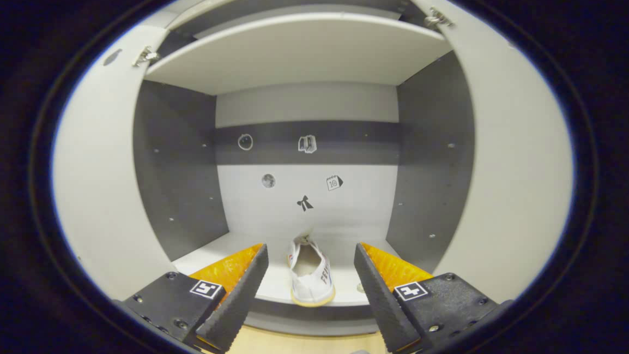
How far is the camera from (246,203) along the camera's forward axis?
0.473m

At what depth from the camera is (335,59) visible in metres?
0.249

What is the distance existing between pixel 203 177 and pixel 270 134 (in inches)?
8.65

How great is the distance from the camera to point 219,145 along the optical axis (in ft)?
1.448

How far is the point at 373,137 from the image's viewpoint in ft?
1.325

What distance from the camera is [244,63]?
241mm

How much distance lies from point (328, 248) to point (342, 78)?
0.491 m

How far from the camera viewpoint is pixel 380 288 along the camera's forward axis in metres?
0.076

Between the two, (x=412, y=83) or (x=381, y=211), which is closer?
(x=412, y=83)

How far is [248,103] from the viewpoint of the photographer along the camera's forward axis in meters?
0.412

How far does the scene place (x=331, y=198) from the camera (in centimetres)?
44.8

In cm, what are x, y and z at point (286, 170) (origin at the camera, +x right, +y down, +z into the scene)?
(-7.0, -1.9, 44.2)

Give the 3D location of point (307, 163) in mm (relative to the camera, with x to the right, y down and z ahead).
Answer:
(-17, -37, 434)

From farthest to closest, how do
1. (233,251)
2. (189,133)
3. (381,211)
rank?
(381,211)
(233,251)
(189,133)

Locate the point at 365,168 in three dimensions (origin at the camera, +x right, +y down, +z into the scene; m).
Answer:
(0.127, -0.025, 0.423)

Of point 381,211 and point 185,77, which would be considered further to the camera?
point 381,211

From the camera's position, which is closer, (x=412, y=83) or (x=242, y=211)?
(x=412, y=83)

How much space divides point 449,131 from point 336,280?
1.138 feet

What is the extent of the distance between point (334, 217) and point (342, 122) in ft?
0.926

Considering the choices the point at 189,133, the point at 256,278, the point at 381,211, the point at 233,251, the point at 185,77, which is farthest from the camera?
the point at 381,211

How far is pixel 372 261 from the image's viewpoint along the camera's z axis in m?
0.109

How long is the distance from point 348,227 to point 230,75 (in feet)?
1.728

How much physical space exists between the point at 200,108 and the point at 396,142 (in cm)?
51.5
